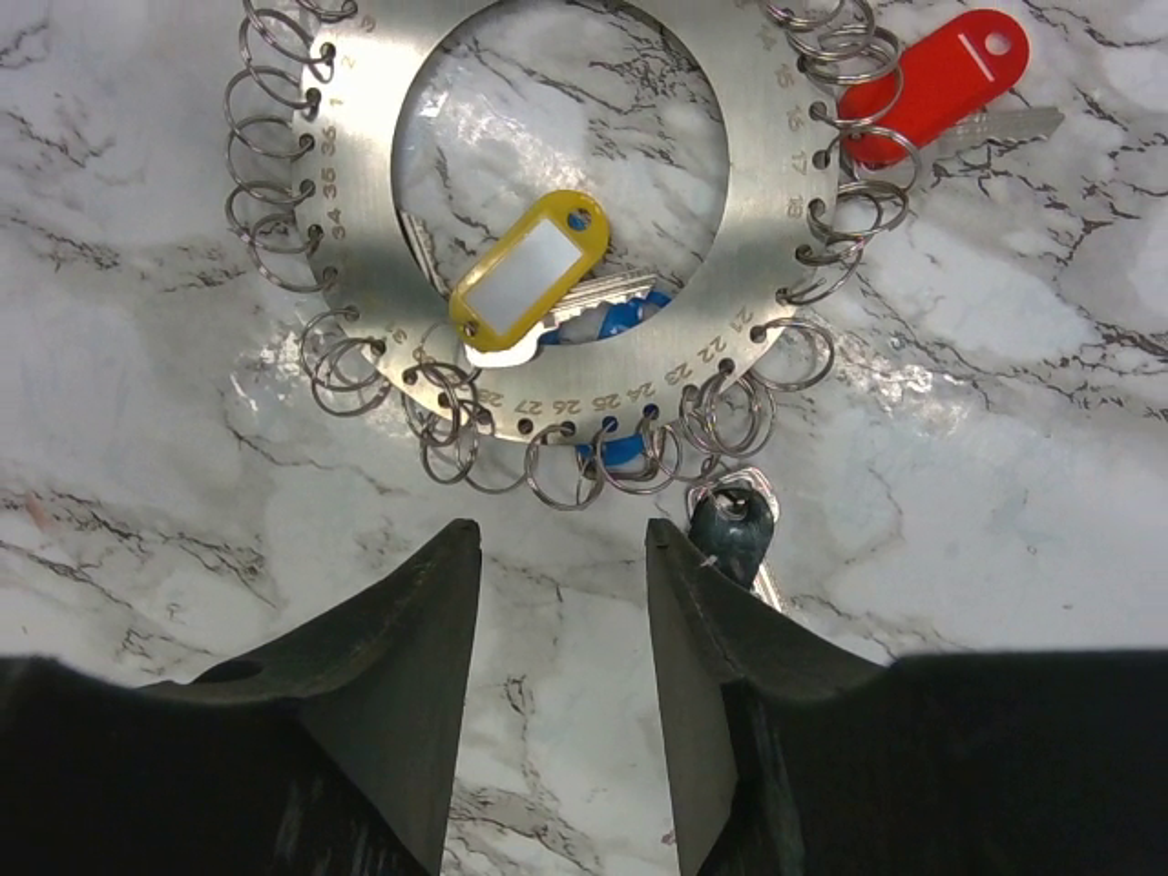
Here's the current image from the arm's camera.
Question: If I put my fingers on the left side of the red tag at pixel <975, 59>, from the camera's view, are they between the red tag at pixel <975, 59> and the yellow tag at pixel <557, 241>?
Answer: yes

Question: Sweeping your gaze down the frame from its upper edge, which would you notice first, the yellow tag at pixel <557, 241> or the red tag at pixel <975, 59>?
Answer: the red tag

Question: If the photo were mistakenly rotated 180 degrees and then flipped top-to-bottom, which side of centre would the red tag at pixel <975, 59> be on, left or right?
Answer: left

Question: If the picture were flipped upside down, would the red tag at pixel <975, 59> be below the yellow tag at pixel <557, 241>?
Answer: yes

